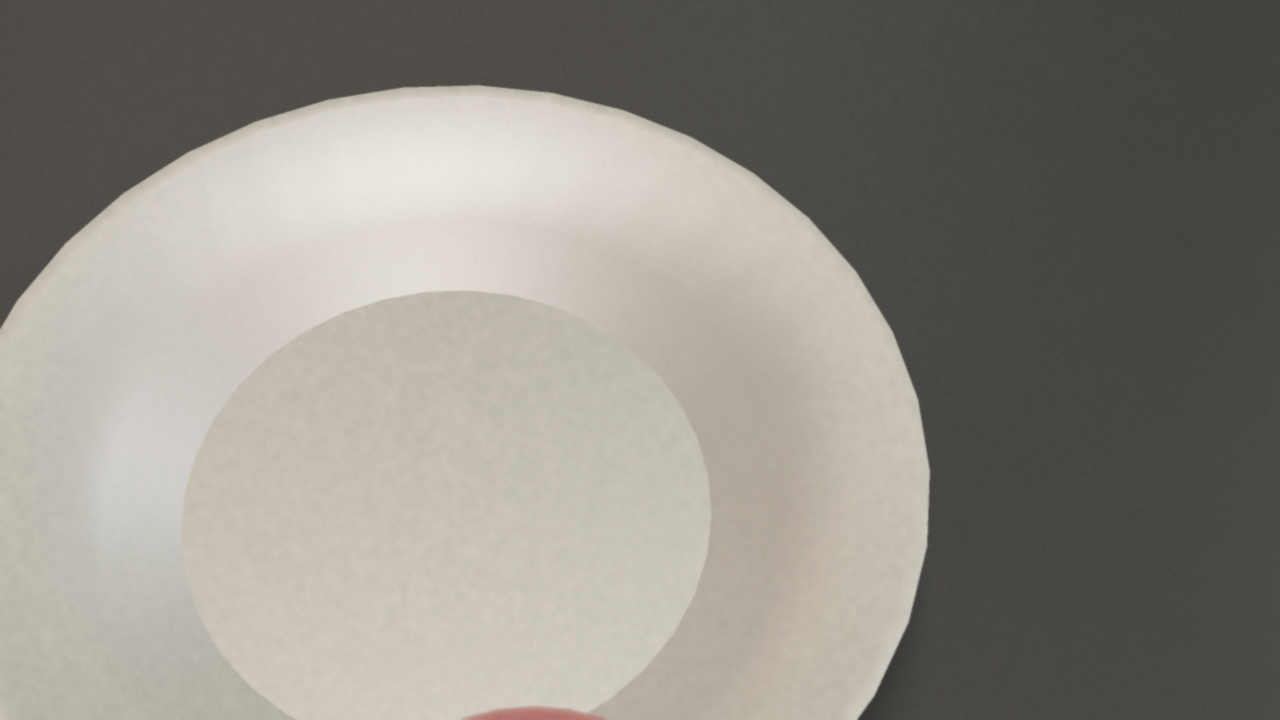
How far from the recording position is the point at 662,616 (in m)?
0.334

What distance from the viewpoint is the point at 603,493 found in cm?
34.7

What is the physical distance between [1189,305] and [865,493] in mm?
90

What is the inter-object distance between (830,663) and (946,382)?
7.5 centimetres

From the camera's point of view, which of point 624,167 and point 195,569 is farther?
point 624,167

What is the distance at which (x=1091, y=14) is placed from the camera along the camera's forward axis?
1.382 feet

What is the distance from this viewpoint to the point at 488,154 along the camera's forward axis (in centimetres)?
37.4

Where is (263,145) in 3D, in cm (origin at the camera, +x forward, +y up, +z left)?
(36.9, 4.1, 7.3)

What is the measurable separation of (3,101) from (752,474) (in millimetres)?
179

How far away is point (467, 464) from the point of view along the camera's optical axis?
0.350m

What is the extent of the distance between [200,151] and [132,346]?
41 mm

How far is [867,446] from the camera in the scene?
0.337 m

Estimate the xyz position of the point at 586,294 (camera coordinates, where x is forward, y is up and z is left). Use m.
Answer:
(0.369, 0.013, 0.010)

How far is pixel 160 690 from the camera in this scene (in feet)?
1.043

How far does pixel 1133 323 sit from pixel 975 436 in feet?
0.140

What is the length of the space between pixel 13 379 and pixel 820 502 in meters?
0.144

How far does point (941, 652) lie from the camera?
0.336 metres

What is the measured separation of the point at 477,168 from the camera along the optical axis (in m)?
0.374

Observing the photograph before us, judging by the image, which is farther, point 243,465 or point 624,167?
point 624,167

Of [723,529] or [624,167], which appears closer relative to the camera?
[723,529]

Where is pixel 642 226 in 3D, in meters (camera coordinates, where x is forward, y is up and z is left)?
(0.369, 0.026, 0.000)
